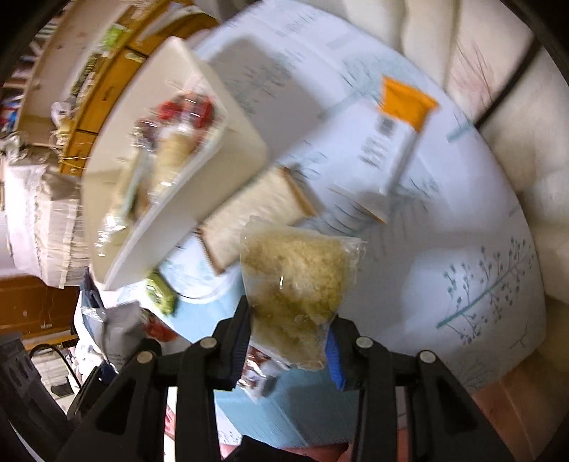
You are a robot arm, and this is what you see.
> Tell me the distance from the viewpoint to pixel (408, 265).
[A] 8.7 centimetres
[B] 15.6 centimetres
B
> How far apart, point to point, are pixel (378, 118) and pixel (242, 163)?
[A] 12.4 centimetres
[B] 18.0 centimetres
A
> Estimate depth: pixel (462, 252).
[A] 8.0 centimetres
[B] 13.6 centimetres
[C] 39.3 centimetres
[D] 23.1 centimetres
B
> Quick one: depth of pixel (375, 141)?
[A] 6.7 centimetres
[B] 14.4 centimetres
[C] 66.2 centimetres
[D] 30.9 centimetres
B
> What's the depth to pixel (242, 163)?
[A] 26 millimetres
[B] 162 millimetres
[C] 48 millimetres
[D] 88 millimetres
B
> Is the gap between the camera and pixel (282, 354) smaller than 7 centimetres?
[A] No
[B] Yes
A
